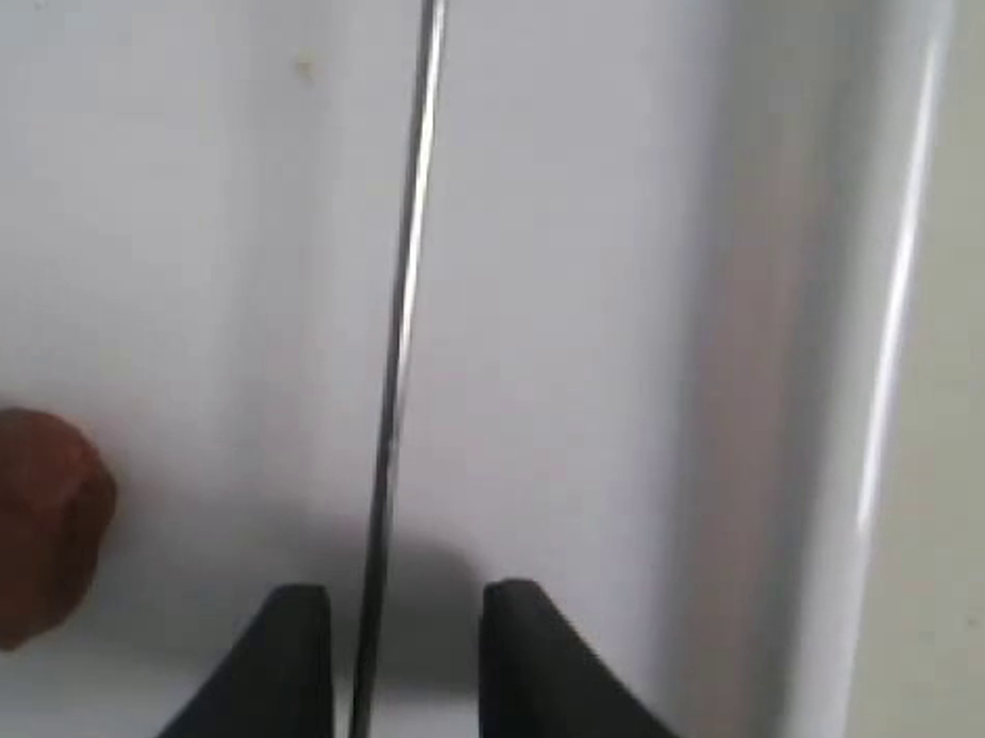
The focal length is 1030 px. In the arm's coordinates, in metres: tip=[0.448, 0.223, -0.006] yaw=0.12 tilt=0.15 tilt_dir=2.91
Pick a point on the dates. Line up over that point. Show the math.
Dates: at (7, 527)
Spot straight below the gripper: (418, 623)
Gap right in the picture ≈ -0.044 m
Gap up in the picture ≈ 0.017 m
Picture right, in the arm's axes = (cos(yaw), sin(yaw)) = (cos(0.12), sin(0.12)) = (0.993, 0.120)
Picture up, in the arm's axes = (-sin(yaw), cos(yaw)) = (-0.120, 0.993)
Move = gap right × picture right + gap up × picture up = -0.044 × (0.993, 0.120) + 0.017 × (-0.120, 0.993) = (-0.046, 0.012) m
Target = tip + move = (0.448, 0.223) + (-0.046, 0.012) = (0.402, 0.235) m
Distance to move = √((-0.046)² + 0.012²) = 0.048 m
Lined up already (within 0.02 m)? 0.048 ≥ 0.02, so no
